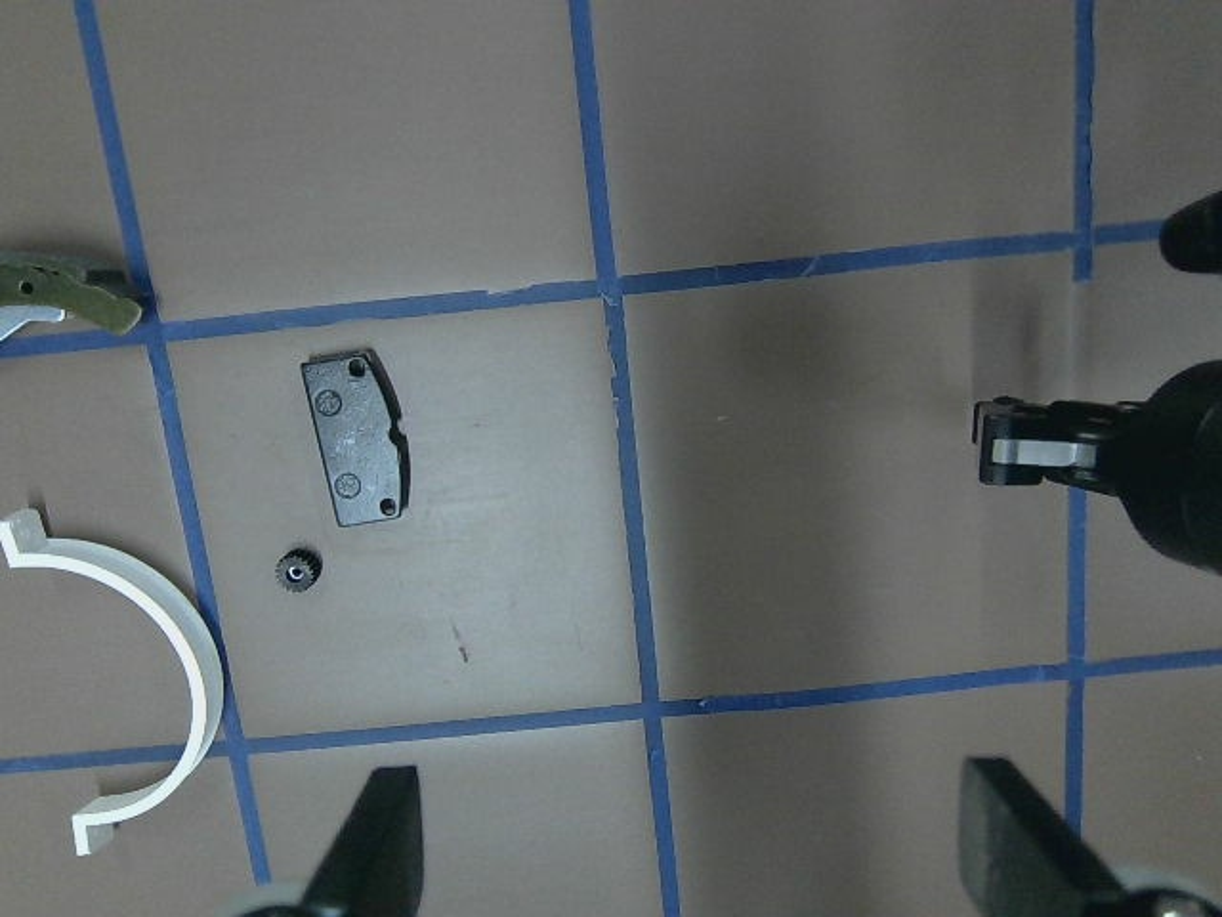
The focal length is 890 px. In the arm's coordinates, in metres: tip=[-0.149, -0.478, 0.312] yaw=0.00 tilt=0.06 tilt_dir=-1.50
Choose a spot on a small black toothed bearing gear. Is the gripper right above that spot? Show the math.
Small black toothed bearing gear: pixel (298, 568)
Spot straight below the gripper: (640, 468)
Offset right in the picture ≈ -0.186 m
Offset up in the picture ≈ -0.051 m
Picture right, in the arm's axes = (cos(yaw), sin(yaw)) = (cos(0.00), sin(0.00)) = (1.000, 0.000)
Picture up, in the arm's axes = (-sin(yaw), cos(yaw)) = (0.000, 1.000)
Move = offset right * picture right + offset up * picture up = -0.186 * (1.000, 0.000) + (-0.051) * (0.000, 1.000) = (-0.186, -0.051) m
Target = tip + move = (-0.149, -0.478) + (-0.186, -0.051) = (-0.335, -0.529) m
Distance to move = sqrt((-0.186)^2 + (-0.051)^2) = 0.193 m
Lined up (within 0.02 m)? 0.193 >= 0.02, so no
